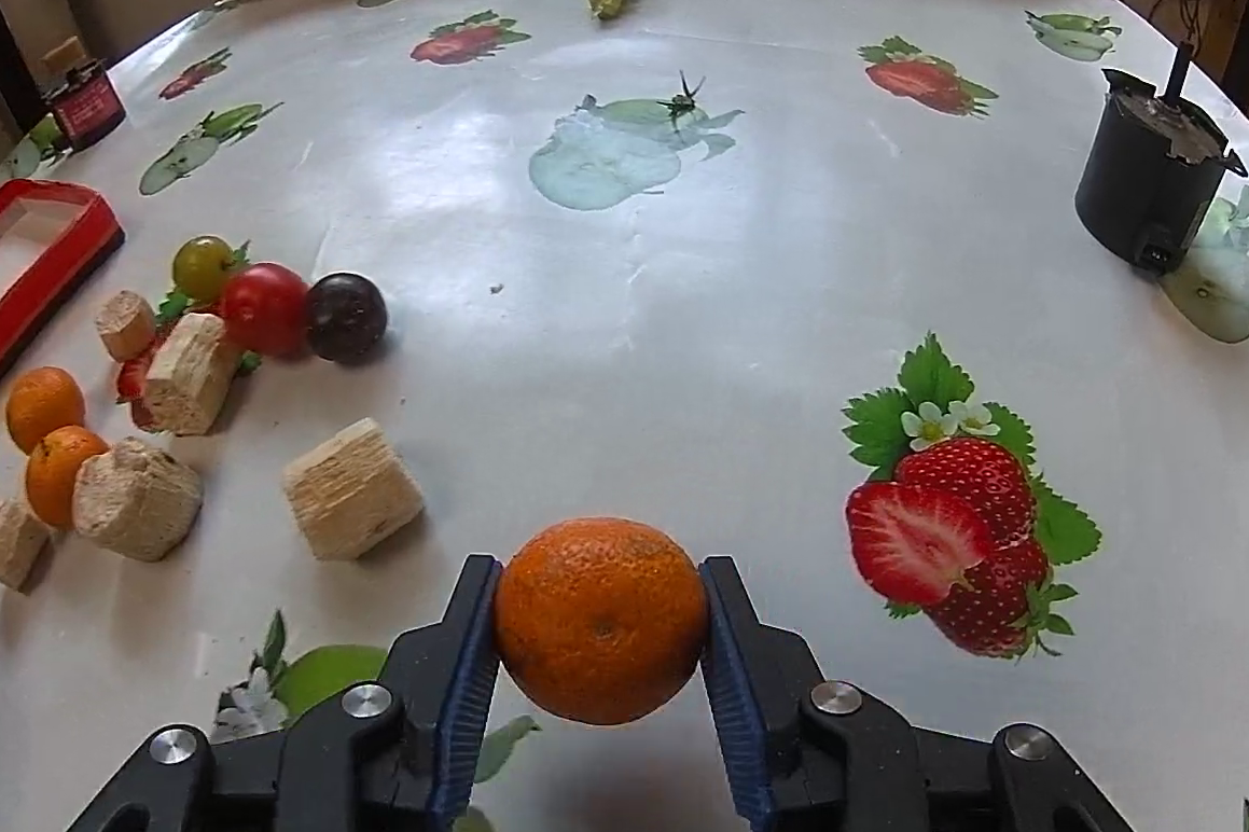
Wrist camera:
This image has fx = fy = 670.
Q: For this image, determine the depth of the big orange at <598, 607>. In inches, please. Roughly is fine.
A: Approximately 4 in
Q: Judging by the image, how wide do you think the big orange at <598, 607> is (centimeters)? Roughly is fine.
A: Approximately 3 cm
